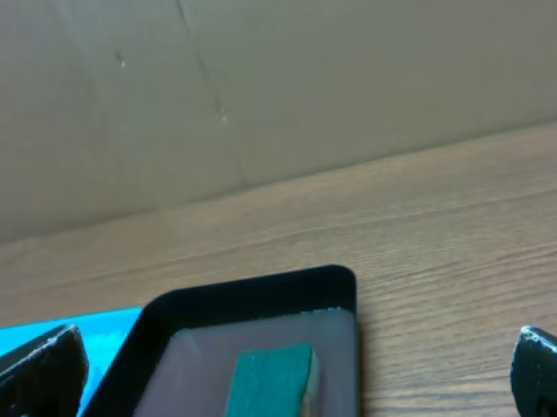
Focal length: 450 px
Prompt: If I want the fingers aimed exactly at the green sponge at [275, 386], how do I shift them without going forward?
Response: 0.6in left, 6.6in down

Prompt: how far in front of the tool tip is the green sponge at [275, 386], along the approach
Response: 5.4in

